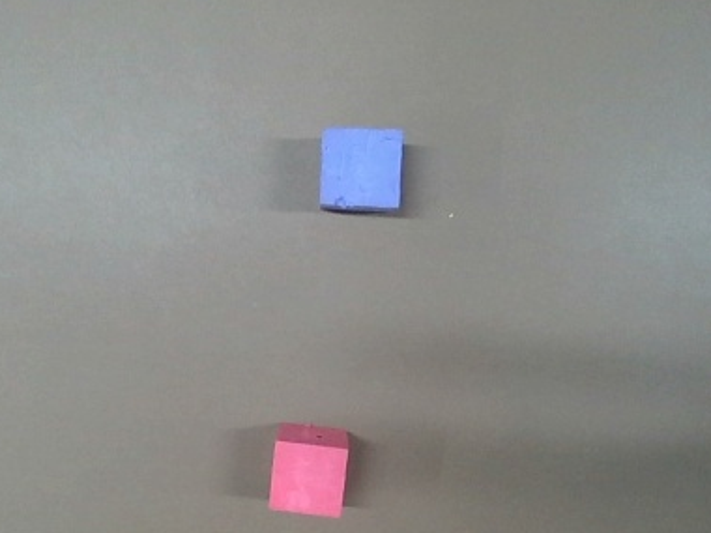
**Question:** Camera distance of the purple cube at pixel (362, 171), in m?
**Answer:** 0.567 metres

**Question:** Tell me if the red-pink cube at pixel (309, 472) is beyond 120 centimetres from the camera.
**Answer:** nope

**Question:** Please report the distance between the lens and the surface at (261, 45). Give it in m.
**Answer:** 0.619 metres

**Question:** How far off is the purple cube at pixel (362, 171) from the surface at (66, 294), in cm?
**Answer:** 27.9 centimetres

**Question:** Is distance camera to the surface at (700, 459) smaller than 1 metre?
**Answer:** yep

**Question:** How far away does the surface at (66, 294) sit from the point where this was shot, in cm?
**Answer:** 61.7 centimetres

